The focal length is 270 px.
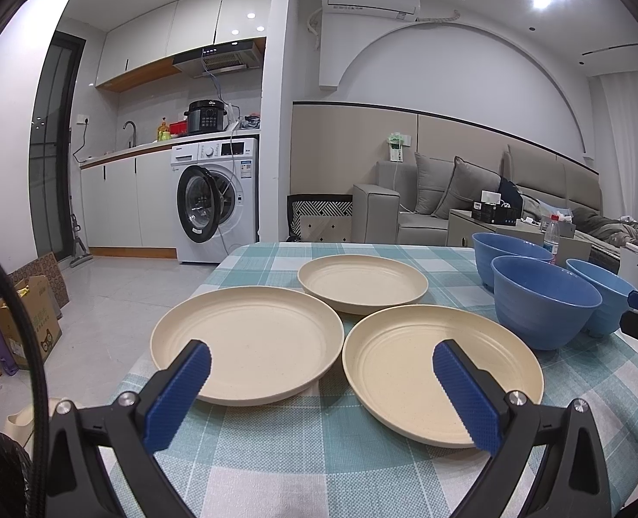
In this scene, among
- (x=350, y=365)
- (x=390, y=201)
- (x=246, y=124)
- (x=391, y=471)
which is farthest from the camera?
(x=246, y=124)

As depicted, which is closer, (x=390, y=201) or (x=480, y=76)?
(x=390, y=201)

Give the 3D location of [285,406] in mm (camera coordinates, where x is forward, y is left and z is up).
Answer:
(191, 28, -120)

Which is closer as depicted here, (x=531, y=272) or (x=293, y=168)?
(x=531, y=272)

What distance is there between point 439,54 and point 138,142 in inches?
118.73

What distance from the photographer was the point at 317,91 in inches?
75.02

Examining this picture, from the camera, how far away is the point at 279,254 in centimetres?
57.7

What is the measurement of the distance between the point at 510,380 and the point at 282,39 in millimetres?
1954

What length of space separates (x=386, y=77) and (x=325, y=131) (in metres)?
0.75

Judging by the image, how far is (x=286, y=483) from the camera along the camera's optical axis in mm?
123

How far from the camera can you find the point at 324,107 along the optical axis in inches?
75.47

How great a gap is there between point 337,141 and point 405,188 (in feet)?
2.18

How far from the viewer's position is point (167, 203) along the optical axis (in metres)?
1.72

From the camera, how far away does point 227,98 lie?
1.93m

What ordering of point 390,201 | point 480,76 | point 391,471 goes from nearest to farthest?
point 391,471, point 390,201, point 480,76

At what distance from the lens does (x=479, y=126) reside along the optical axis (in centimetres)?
187.2

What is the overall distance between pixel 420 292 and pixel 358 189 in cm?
143.1

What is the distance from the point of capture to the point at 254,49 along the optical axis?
1.52m

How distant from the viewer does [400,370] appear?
22.5cm

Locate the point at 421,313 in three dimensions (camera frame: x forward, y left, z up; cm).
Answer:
(29.5, -12.2, -6.4)

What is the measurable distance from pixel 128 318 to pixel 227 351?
3.867 feet

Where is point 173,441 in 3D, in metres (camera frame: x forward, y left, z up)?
(0.140, 0.108, -0.134)

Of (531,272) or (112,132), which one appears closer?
(531,272)
